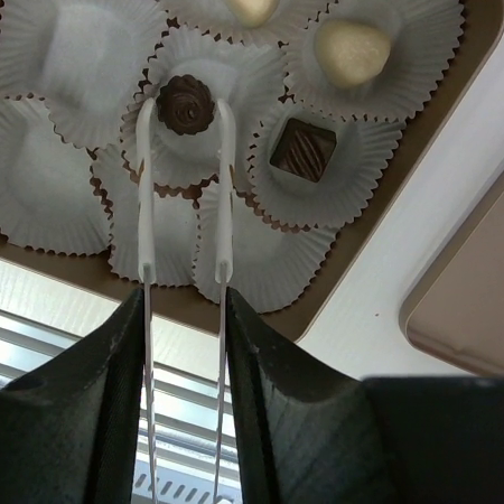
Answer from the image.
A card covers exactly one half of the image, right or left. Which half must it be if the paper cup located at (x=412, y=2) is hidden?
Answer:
right
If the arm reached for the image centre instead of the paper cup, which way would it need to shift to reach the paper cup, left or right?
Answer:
right
